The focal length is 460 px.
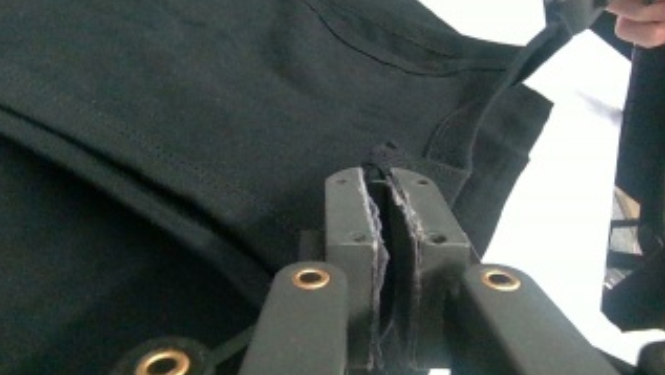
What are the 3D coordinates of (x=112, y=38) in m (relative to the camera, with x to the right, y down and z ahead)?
(-0.103, -0.070, 0.212)

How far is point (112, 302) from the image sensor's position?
0.481ft

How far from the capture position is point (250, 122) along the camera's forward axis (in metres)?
0.21

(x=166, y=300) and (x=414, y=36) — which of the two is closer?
(x=166, y=300)

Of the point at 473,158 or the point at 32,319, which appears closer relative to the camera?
the point at 32,319

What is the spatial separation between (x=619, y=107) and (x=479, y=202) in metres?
0.26

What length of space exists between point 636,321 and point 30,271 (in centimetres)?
55.7

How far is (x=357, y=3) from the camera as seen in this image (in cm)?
29.8

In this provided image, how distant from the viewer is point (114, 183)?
17.4 cm

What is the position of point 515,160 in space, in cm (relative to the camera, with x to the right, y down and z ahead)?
(10.7, -1.6, 26.5)

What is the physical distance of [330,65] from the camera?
0.25 meters

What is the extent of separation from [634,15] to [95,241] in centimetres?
32.9

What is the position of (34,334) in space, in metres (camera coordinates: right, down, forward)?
(-0.082, 0.040, 0.125)

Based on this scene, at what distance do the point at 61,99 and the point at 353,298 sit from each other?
6.54 inches

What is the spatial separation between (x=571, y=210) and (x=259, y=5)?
225 millimetres

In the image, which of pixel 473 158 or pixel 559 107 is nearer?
pixel 473 158

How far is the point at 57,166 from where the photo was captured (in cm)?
17.1

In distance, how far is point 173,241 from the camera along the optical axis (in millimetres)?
172

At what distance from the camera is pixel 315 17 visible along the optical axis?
272 mm

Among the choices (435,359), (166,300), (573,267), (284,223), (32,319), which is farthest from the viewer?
(573,267)

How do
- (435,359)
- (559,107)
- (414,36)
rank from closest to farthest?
(435,359), (414,36), (559,107)

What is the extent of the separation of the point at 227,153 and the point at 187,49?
0.210 ft

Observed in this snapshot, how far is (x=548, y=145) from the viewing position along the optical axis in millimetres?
311
